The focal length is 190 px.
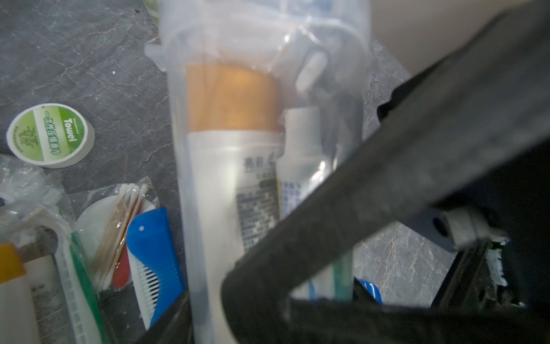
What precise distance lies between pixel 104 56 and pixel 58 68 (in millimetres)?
35

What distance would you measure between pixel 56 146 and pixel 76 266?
84mm

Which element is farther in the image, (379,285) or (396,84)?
(396,84)

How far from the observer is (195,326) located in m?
0.08

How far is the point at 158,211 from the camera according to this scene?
0.481ft

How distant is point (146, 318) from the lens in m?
0.13

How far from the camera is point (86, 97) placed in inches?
6.48

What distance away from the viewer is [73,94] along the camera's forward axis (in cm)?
16.3

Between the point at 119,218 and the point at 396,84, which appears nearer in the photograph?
the point at 119,218

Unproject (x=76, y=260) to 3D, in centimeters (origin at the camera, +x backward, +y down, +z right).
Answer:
(-12.4, 5.2, -12.7)

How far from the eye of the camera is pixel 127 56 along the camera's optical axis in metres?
0.18

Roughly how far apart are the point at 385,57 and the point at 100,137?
0.36 m

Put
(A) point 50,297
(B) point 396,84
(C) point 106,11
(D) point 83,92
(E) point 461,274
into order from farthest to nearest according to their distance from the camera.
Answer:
1. (B) point 396,84
2. (E) point 461,274
3. (C) point 106,11
4. (D) point 83,92
5. (A) point 50,297

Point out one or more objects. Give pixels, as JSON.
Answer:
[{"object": "white tube", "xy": [300, 155]}, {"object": "tan-capped cream bottle", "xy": [231, 98]}, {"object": "clear jar", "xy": [268, 35]}]

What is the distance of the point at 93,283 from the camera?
0.417 feet

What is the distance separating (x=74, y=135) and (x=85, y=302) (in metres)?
0.11

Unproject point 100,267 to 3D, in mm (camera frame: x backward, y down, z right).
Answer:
(-133, 61, -119)

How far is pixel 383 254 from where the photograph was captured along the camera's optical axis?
0.20 m
